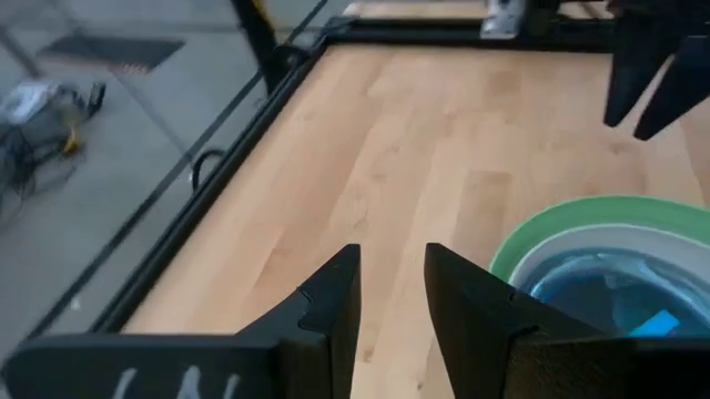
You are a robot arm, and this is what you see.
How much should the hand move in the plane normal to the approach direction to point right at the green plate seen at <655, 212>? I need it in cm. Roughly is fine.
Move the gripper 26 centimetres right and 6 centimetres down.
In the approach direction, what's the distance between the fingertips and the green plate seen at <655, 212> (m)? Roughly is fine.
0.20 metres or so.
